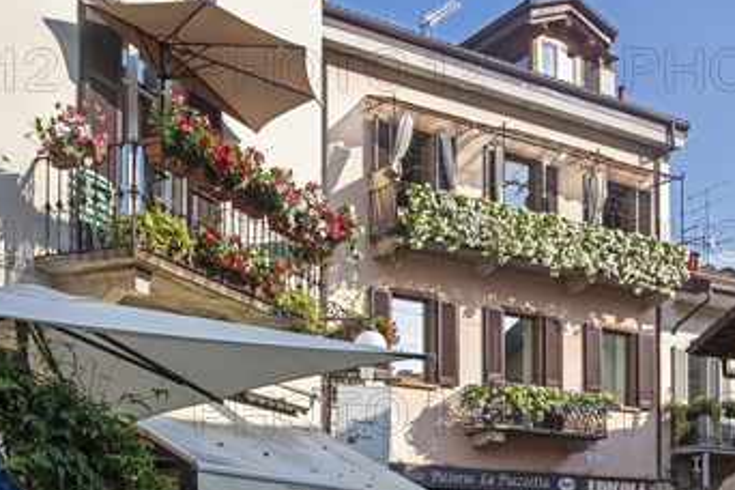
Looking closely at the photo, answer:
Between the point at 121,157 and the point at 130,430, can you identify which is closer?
the point at 130,430

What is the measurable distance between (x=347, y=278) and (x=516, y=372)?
15.2 ft

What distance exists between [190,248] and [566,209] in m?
16.2

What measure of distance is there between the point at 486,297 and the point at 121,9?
576 inches

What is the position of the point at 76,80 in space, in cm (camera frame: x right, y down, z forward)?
(-266, -150, 1340)

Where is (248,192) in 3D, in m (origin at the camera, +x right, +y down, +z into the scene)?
(-1.21, -0.53, 14.77)

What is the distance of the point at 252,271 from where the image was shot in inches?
566

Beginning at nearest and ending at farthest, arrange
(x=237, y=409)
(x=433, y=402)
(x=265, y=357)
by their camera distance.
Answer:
(x=265, y=357)
(x=237, y=409)
(x=433, y=402)

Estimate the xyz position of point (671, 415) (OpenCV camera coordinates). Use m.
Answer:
(6.31, 3.54, 29.88)

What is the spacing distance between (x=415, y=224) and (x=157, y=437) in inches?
539

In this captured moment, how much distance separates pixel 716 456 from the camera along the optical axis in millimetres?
30934

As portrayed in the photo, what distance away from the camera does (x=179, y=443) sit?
11591 mm

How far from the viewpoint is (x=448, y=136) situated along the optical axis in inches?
1043

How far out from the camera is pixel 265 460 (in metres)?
12.3

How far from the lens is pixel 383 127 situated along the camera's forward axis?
2569 centimetres

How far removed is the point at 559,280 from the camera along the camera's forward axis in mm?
28175

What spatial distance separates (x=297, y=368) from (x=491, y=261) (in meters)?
19.3

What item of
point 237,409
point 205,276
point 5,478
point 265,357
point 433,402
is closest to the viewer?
point 5,478

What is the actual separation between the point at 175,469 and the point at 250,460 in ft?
12.0

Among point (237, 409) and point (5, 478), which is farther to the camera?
point (237, 409)

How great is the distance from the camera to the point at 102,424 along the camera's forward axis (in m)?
6.15

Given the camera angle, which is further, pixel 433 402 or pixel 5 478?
pixel 433 402

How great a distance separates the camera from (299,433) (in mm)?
15114
